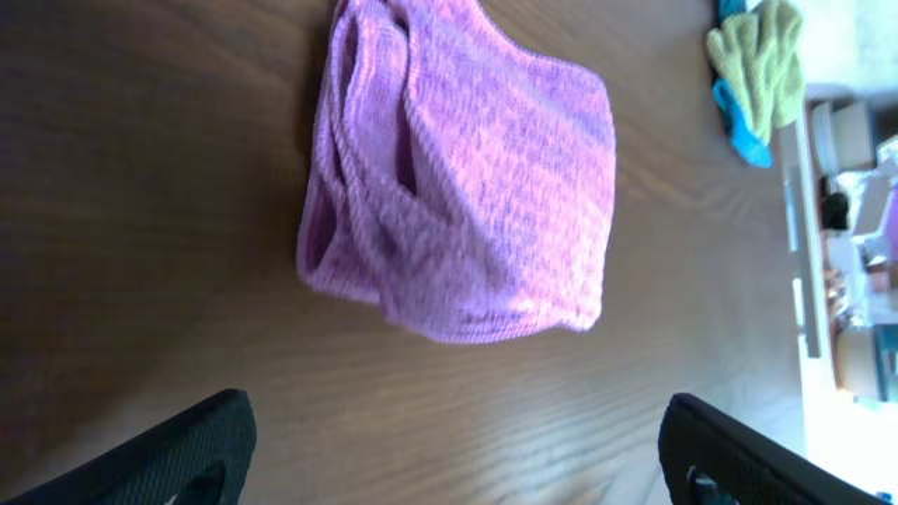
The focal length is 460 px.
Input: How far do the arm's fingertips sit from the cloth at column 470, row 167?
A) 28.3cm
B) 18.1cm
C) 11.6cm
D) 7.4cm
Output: D) 7.4cm
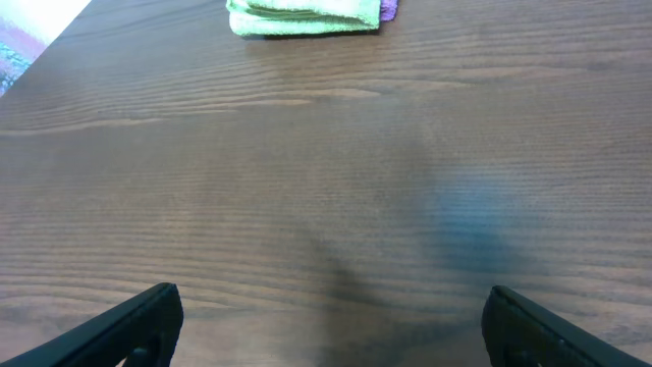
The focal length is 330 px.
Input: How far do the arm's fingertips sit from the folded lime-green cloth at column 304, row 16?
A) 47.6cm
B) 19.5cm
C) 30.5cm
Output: C) 30.5cm
